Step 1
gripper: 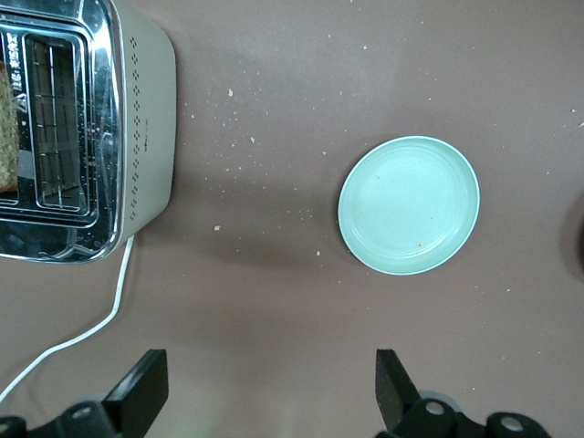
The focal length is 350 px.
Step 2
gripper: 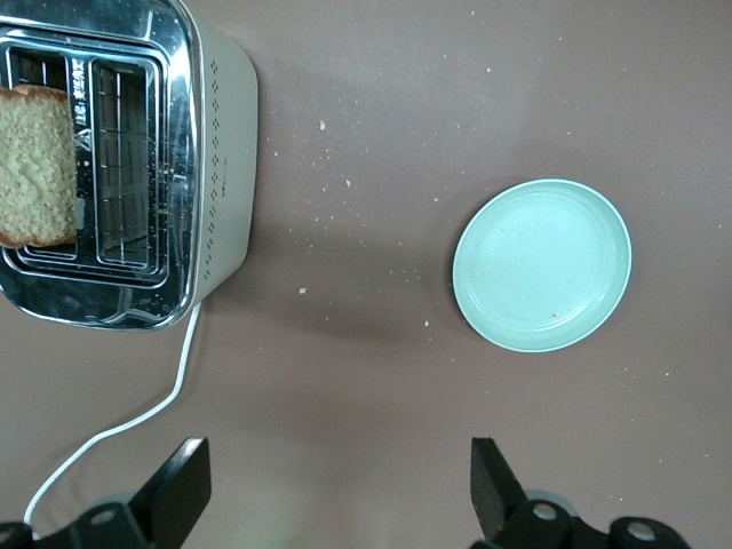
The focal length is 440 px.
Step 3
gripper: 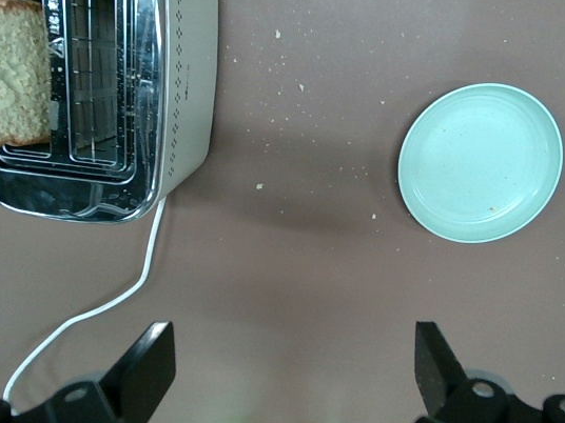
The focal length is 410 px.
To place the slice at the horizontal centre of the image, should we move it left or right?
right
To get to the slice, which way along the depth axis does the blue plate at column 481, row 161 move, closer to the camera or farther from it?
closer
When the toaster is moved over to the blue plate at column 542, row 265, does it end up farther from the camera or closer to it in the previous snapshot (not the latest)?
farther
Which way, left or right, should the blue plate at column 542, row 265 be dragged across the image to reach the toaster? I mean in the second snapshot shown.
left
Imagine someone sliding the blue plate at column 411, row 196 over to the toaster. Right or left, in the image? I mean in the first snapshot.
left
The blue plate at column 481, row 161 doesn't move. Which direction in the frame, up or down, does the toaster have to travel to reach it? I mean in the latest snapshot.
down
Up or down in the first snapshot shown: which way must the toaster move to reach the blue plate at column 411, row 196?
down
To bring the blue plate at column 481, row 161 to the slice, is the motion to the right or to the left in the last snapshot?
left
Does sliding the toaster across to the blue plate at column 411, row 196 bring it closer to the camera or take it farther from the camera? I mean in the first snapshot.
farther
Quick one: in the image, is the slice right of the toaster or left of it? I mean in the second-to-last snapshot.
left
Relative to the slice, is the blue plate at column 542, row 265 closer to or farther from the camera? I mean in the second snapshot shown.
farther
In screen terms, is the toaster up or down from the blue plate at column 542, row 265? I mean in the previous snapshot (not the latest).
up
